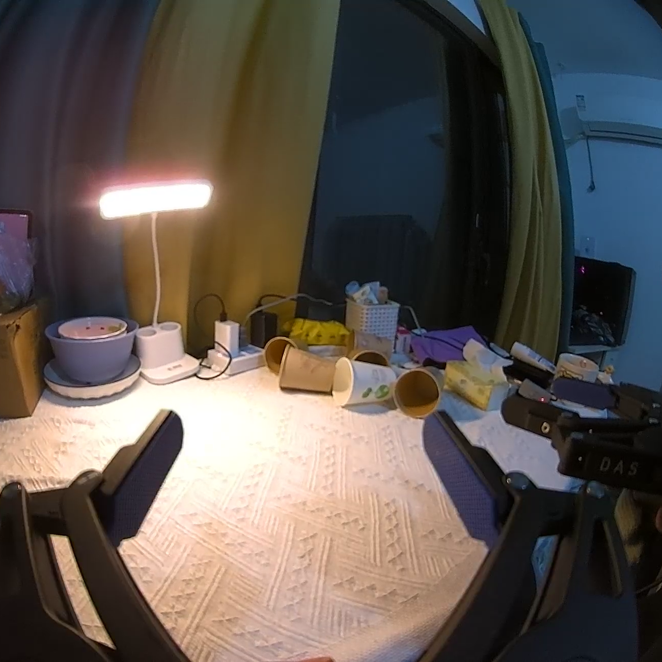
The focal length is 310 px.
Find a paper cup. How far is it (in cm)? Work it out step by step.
Pixel: (360, 382)
Opposite edges: (333, 379), (392, 392)
Span in the image = √((392 − 333)² + (392 − 379)²) = 60 px
True span ≈ 9.2 cm
Depth = focal length × true span / span in the image = 310 × 9.2 / 60 = 47.5 cm
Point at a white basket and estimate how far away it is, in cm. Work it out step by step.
Pixel: (380, 320)
Opposite edges: (346, 317), (397, 320)
Span in the image = √((397 − 346)² + (320 − 317)²) = 51 px
True span ≈ 12.0 cm
Depth = focal length × true span / span in the image = 310 × 12.0 / 51 = 72.9 cm
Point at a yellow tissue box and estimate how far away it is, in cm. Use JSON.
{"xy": [479, 387], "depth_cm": 44.7}
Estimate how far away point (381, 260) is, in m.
1.09
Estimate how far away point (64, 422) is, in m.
0.31
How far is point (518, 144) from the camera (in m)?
0.87
